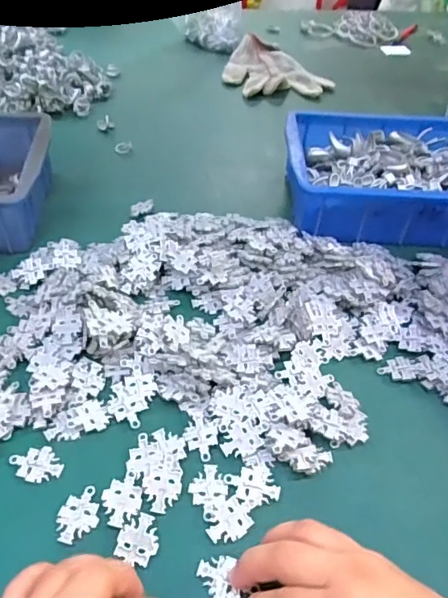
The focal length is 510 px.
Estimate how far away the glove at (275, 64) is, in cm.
85.7
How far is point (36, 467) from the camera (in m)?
0.353
